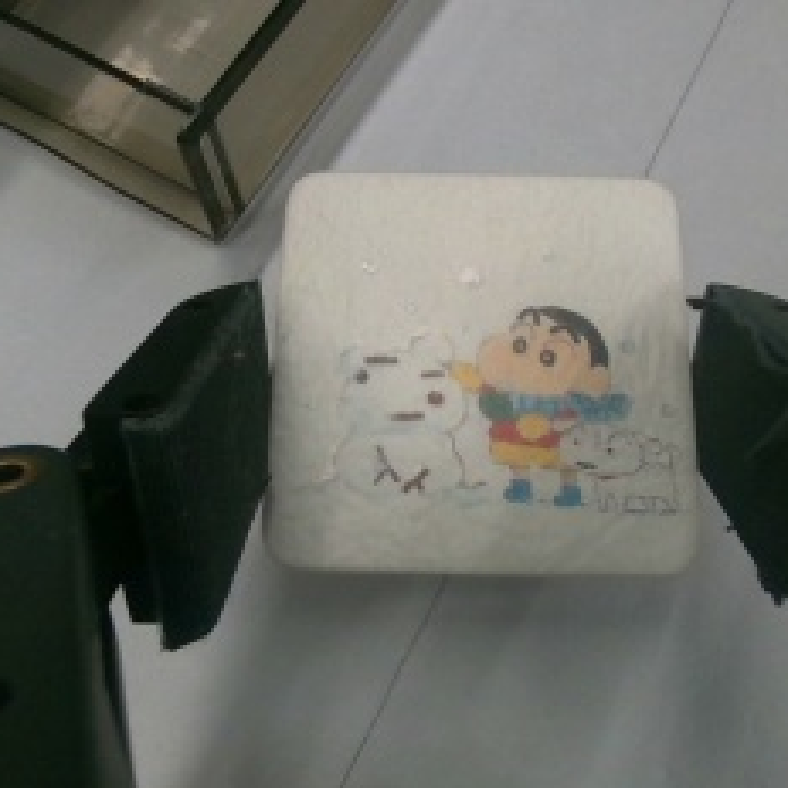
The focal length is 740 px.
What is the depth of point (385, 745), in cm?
11.1
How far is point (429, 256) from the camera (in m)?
0.095
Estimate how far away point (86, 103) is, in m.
0.125
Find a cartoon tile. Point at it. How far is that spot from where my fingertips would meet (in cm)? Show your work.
Where the fingertips would meet: pixel (464, 376), depth ≈ 10.8 cm
Cartoon tile: pixel (484, 436), depth ≈ 8.9 cm
Ahead = object depth − fingertip depth = 8.9 − 10.8 = -1.9 cm
Right of the fingertips ≈ 0.2 cm
Down from the fingertips ≈ 0.8 cm
Total distance = √(ahead² + right² + down²) = √((-1.9)² + 0.2² + 0.8²) = 2.1 cm
